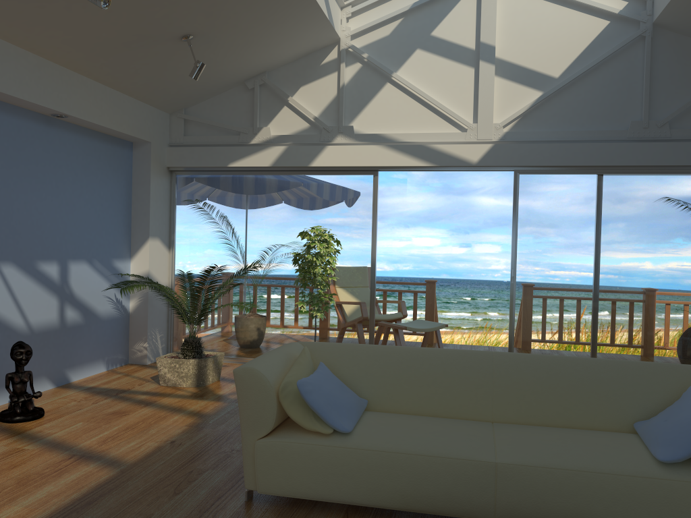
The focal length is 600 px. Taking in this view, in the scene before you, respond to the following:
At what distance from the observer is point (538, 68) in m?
5.49

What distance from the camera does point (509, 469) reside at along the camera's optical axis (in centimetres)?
252

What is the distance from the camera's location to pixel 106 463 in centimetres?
329

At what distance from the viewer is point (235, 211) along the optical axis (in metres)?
6.16

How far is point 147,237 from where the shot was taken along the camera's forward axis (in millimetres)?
5908

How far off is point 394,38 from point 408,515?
4482 millimetres

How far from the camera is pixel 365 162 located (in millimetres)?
5738

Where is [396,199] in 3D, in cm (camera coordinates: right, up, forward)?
(104, 122, 1222)

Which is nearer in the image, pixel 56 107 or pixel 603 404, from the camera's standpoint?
pixel 603 404

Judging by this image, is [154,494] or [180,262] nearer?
[154,494]

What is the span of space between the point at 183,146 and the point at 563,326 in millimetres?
4170

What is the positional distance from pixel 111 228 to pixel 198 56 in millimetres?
1781

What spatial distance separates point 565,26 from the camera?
543 centimetres

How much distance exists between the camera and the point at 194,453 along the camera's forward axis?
11.4 ft

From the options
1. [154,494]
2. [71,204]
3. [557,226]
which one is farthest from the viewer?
[557,226]

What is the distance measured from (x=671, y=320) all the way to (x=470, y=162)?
225cm

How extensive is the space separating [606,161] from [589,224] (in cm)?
57

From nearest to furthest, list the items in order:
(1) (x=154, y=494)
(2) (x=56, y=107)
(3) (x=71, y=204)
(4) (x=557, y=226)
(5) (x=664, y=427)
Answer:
(5) (x=664, y=427) < (1) (x=154, y=494) < (2) (x=56, y=107) < (3) (x=71, y=204) < (4) (x=557, y=226)

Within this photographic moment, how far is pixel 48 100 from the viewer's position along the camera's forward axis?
14.7 feet

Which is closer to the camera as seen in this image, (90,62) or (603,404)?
(603,404)

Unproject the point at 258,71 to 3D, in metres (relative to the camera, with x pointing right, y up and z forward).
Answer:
(-0.86, 1.86, 5.92)

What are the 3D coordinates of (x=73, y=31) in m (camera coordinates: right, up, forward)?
(-1.91, 1.60, 4.20)

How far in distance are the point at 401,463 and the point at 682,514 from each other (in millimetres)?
1122
